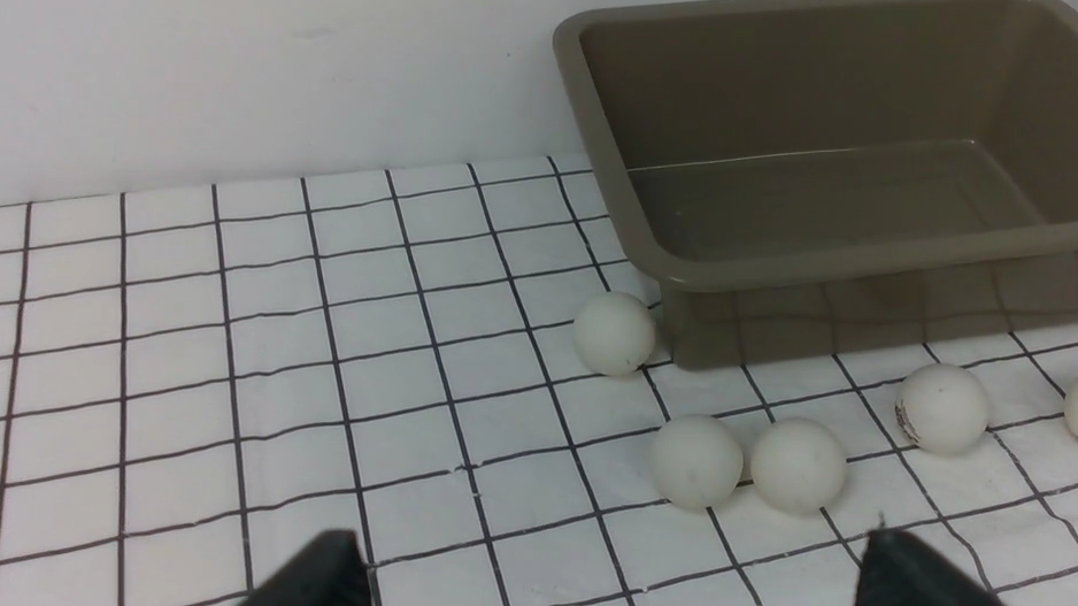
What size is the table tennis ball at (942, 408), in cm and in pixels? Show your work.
Actual size ≈ 4.0 cm
Edges: (929, 450), (957, 366)
Apparent size = √((957 − 929)² + (450 − 366)²) = 89 px
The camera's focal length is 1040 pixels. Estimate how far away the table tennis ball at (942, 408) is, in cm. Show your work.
Depth = focal length × actual size / apparent size = 1040 × 4.0 / 89 = 46.7 cm
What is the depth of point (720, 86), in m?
0.607
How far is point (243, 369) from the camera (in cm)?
49.7
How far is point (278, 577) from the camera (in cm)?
10.2
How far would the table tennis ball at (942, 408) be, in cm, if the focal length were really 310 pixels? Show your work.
Depth = focal length × actual size / apparent size = 310 × 4.0 / 89 = 13.9 cm
